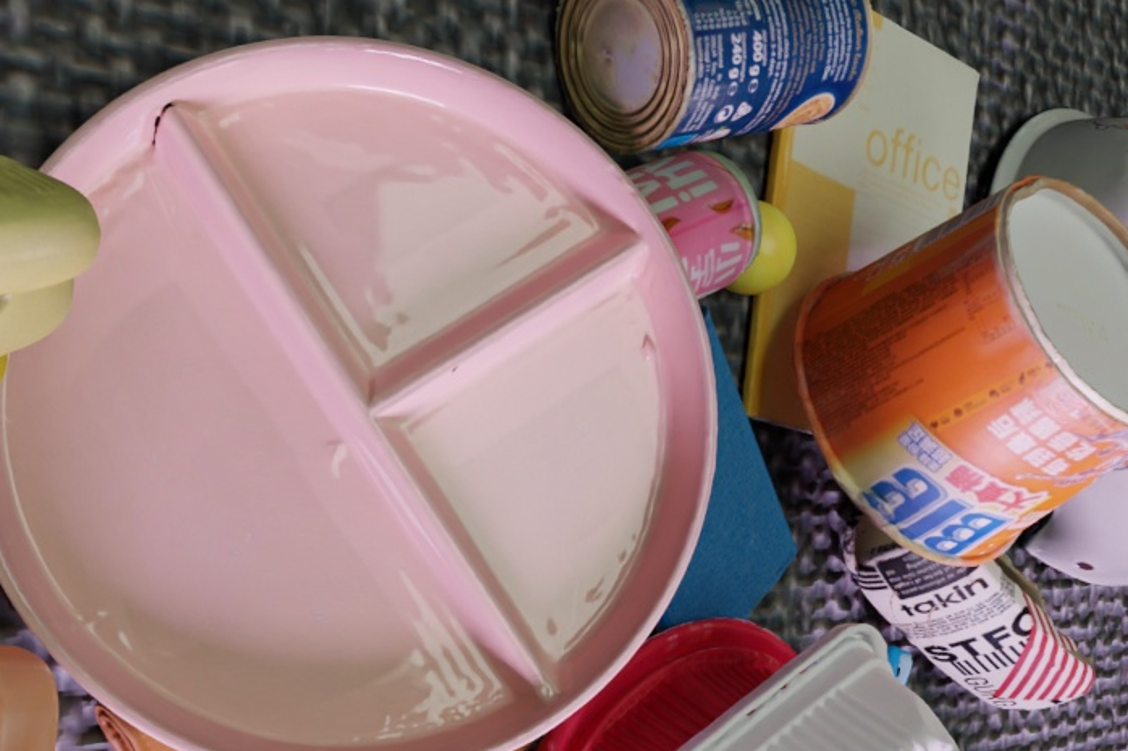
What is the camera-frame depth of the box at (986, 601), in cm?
74.5
